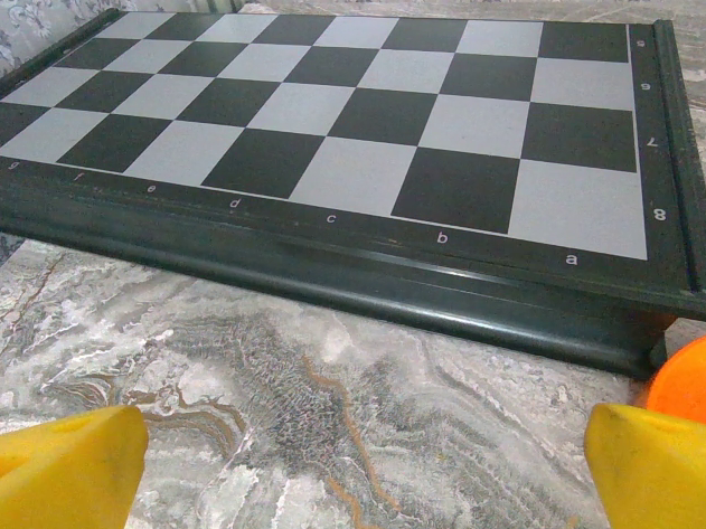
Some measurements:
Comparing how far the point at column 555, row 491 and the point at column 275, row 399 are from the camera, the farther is the point at column 275, row 399.
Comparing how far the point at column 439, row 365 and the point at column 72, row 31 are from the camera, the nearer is the point at column 439, row 365.
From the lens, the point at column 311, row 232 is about 156mm away.
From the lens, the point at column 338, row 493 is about 138mm away.
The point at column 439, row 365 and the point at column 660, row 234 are 84mm apart.
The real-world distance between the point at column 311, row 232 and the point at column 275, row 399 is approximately 62mm.
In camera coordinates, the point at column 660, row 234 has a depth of 135mm.
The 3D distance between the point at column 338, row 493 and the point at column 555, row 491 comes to 67mm.
